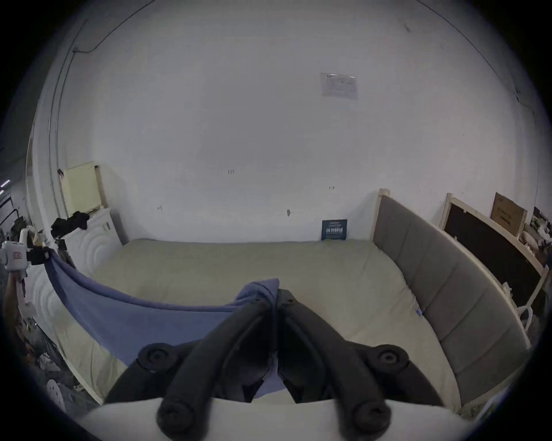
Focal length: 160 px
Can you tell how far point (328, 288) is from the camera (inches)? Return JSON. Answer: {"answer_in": 25.9}
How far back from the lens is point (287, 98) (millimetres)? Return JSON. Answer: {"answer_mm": 752}
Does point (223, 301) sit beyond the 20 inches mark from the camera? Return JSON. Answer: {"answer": true}
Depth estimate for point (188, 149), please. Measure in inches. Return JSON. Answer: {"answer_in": 34.7}
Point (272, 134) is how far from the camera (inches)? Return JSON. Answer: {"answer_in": 33.2}
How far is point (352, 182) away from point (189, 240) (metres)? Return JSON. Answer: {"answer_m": 1.227}
